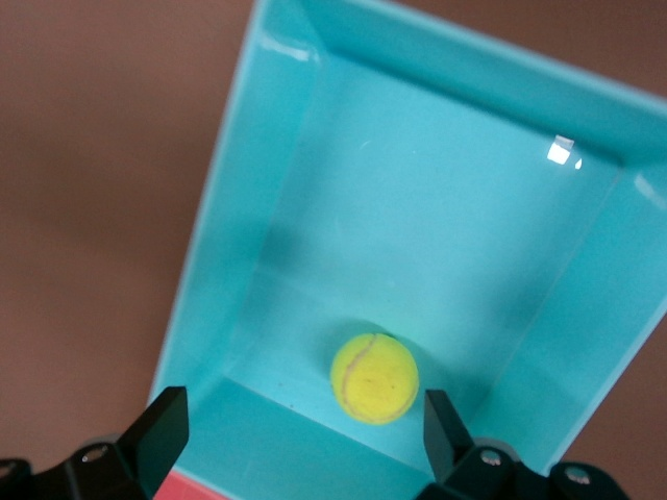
The tennis ball near (375, 377): how wide? 7 cm
How far does the camera sit from the tennis ball near (375, 377)? 29 cm
what depth is the blue bin near (208, 219) at 25 cm
